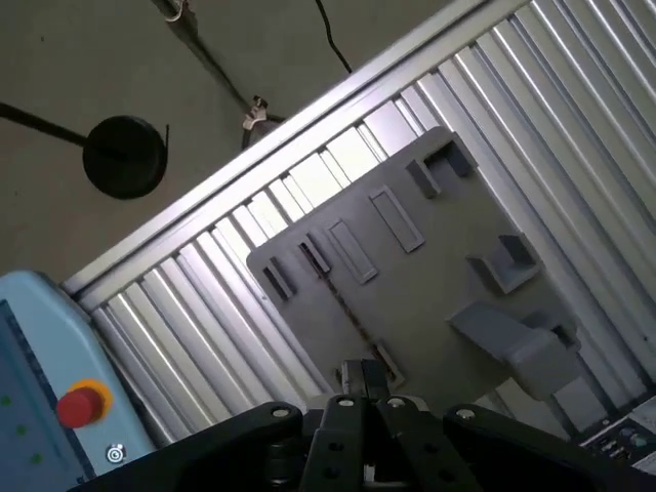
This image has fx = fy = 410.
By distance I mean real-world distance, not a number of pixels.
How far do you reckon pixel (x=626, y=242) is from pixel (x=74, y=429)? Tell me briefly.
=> ~0.494m
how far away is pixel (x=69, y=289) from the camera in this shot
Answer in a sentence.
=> Its depth is about 0.358m.
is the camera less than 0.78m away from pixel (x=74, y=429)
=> Yep.
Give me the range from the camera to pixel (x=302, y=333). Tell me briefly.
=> About 0.349m.
